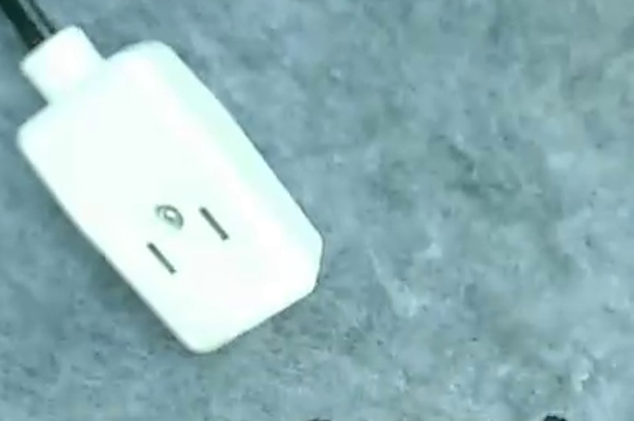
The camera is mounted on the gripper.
Query: Planning a pinch grasp on the white rectangular plastic outlet socket: how wide is it? Reply in plain English.
Result: roughly 3.1cm
Query: I'm curious how long the white rectangular plastic outlet socket is. Reply in plain English.
Result: Around 5.6cm, longest side.
